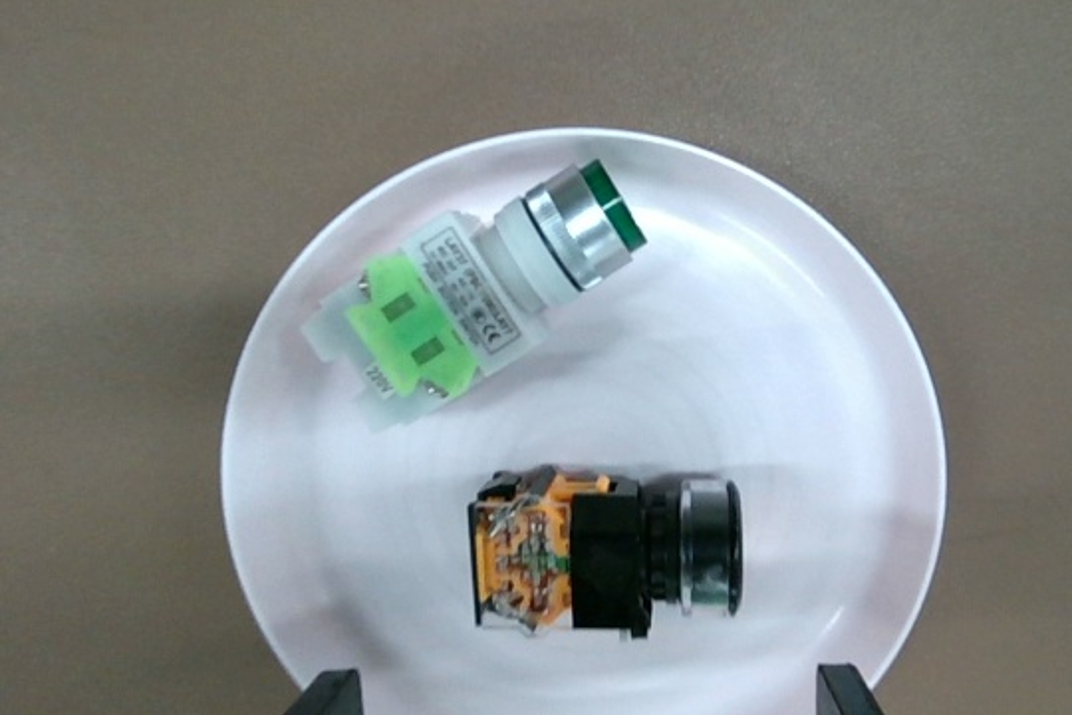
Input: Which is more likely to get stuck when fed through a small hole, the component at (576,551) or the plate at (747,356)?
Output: the plate
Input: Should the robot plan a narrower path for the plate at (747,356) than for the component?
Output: no
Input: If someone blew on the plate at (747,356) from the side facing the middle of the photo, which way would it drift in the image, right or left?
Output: right
